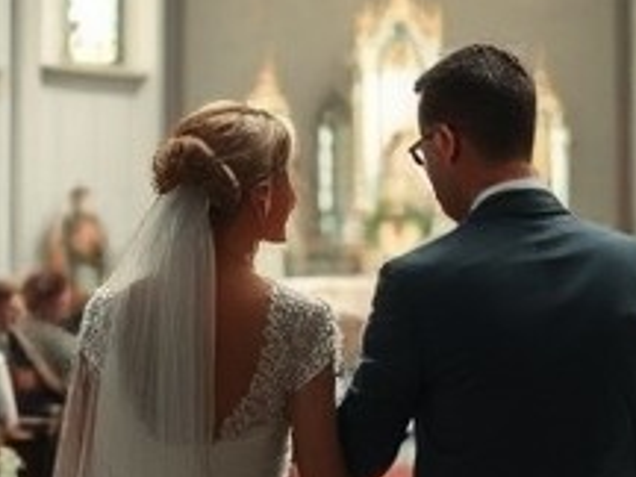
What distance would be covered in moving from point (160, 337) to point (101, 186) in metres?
23.5

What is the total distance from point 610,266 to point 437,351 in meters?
0.31

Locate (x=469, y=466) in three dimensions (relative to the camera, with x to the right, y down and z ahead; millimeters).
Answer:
(235, 353, 3813)

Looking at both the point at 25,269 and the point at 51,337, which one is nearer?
the point at 51,337

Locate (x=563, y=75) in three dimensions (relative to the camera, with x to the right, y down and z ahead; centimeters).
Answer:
(289, -192, 2874)

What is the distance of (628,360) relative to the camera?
3866 millimetres

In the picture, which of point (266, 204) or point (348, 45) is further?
point (348, 45)

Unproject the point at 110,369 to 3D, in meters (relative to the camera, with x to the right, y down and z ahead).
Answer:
(-0.36, 0.22, 4.25)

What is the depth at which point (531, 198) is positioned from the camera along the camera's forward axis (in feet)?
12.8

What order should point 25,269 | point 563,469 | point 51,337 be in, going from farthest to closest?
point 25,269
point 51,337
point 563,469

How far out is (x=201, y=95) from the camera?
28937 mm

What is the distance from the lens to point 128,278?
4.25m

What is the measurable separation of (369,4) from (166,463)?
24.5 m

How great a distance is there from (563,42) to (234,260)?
24.8m

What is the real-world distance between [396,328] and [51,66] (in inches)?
923

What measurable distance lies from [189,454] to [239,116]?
23.2 inches

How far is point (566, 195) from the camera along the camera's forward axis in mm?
28410

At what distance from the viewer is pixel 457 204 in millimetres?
3987

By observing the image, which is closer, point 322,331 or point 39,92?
point 322,331

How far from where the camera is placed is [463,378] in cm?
381

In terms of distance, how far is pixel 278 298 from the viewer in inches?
166

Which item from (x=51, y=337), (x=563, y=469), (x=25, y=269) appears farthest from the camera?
(x=25, y=269)

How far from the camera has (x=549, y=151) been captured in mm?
27636
